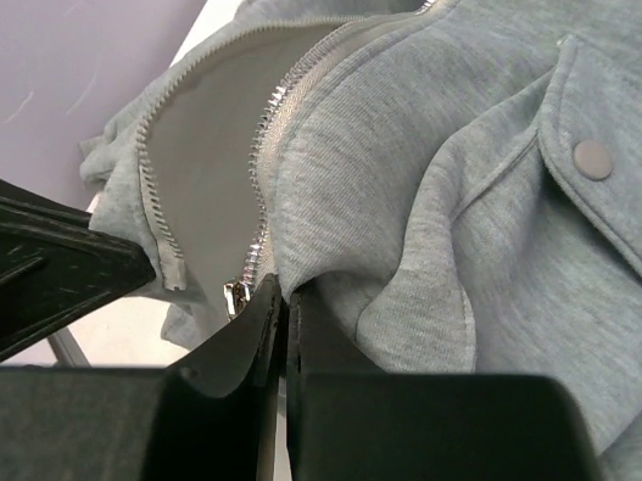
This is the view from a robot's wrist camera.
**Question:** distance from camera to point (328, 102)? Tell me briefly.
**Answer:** It's roughly 5.5 in from the lens.

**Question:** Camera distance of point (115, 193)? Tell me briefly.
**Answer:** It's about 6.4 in away.

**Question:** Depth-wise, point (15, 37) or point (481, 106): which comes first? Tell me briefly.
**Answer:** Point (481, 106) is the nearer one.

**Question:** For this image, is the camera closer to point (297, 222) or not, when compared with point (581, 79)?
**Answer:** yes

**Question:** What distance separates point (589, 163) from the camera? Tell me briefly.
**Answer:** Approximately 6.3 in.

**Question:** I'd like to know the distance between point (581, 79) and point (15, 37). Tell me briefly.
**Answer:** Close to 27.4 in.

